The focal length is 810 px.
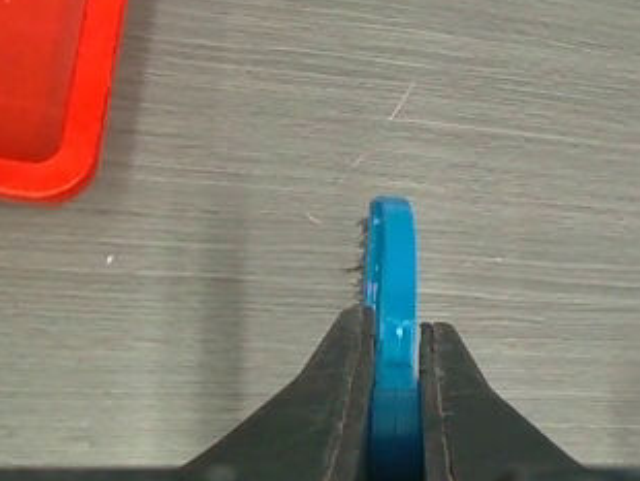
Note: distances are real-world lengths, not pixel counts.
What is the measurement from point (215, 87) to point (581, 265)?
0.688 ft

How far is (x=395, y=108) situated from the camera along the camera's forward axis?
16.53 inches

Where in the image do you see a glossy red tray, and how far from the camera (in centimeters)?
[56,48], 39.2 centimeters

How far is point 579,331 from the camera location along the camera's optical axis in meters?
0.410

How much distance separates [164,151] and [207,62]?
0.051m

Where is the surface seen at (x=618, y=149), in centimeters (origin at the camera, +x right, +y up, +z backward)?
(16.8, 5.1, -43.9)

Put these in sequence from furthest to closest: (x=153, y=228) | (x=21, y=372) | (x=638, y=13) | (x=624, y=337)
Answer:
1. (x=638, y=13)
2. (x=624, y=337)
3. (x=153, y=228)
4. (x=21, y=372)

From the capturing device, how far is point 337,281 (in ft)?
1.292

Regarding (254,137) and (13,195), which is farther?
(254,137)

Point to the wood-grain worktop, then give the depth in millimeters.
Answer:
[574, 153], 433 millimeters

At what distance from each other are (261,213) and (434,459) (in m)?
0.318

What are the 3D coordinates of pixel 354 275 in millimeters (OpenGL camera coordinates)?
(17, -17, -395)

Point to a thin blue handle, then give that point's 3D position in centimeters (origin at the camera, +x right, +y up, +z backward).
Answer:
[395, 259], at (1.2, -0.3, -12.7)

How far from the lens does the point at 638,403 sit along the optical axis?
40.7 centimetres

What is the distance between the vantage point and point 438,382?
104 mm

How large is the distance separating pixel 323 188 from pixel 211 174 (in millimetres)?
54

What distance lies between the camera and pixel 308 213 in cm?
39.9

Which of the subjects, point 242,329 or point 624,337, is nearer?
point 242,329

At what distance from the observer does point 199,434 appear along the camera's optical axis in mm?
368

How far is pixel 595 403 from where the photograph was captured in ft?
1.323
